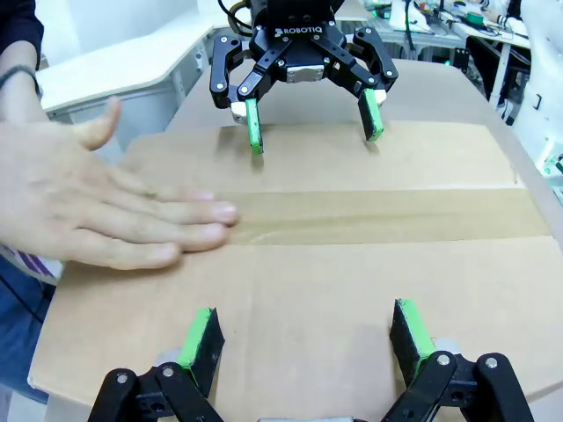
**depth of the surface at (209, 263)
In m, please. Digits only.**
0.173

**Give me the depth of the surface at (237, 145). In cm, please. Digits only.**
24.9

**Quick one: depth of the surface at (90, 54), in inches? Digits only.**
41.6

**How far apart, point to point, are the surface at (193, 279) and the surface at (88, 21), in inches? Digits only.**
65.5

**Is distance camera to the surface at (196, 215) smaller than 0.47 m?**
Yes.

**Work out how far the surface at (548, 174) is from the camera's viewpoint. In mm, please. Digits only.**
521

